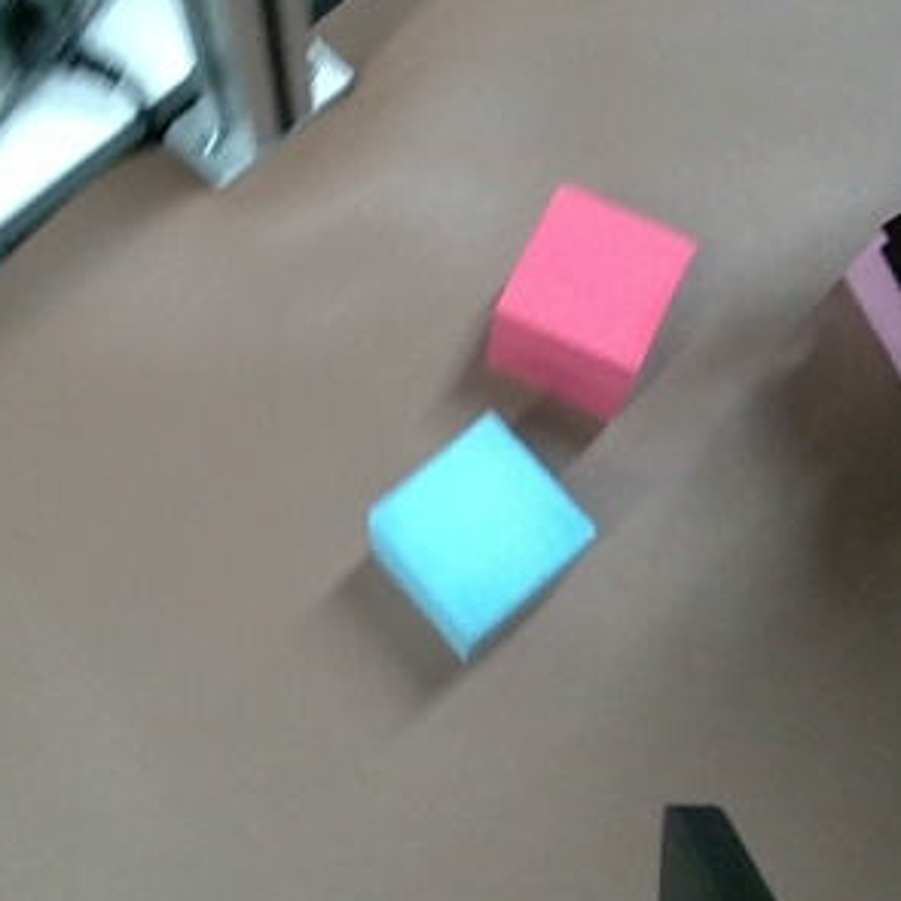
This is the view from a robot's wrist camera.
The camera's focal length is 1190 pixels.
### Quick check: width of the pink block located at (x=594, y=288) (cm)? Return JSON.
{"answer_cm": 5.9}

### Quick check: width of the light blue block located at (x=477, y=532) (cm)? Return JSON.
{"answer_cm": 6.8}

### From this vantage point, how far off is the light blue block located at (x=477, y=532) (cm)? Return JSON.
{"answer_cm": 42.9}

### I want to know how far the pink block located at (x=594, y=288) is from the camera. Report lengths in cm. Return JSON.
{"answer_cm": 45.8}

